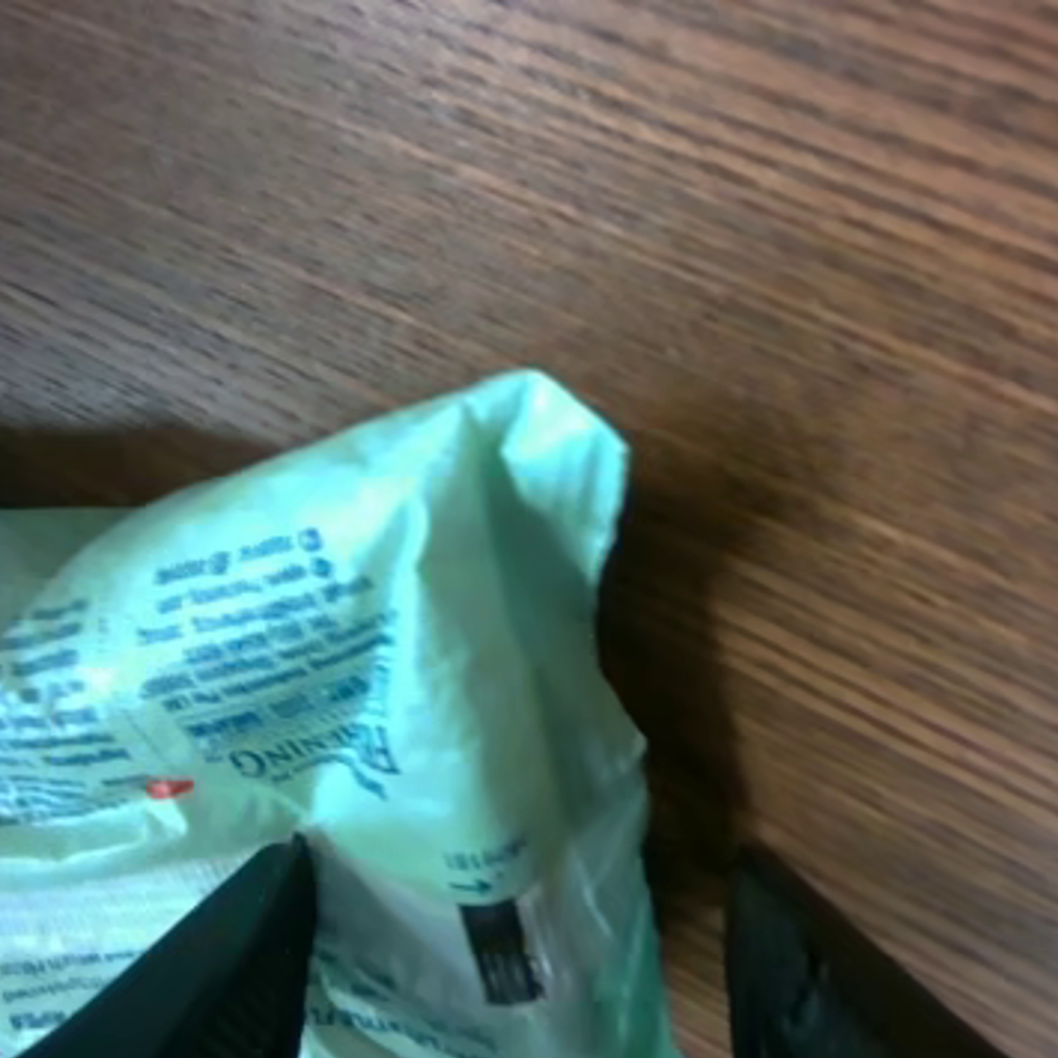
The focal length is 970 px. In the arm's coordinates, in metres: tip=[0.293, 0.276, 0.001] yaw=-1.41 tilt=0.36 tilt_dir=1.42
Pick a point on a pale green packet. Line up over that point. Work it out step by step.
Pale green packet: pixel (46, 701)
Where the gripper would land: (516, 888)
Error right in the image ≈ -0.044 m
Error up in the image ≈ 0.018 m
Image right, in the arm's axes = (cos(yaw), sin(yaw)) = (cos(-1.41), sin(-1.41)) = (0.160, -0.987)
Image up, in the arm's axes = (-sin(yaw), cos(yaw)) = (0.987, 0.160)
Move = error right * image right + error up * image up = -0.044 * (0.160, -0.987) + 0.018 * (0.987, 0.160) = (0.011, 0.046) m
New position = tip + move = (0.293, 0.276) + (0.011, 0.046) = (0.304, 0.322) m
Distance to move = sqrt(0.011^2 + 0.046^2) = 0.047 m
Lined up already (within 0.02 m)? 0.047 >= 0.02, so no
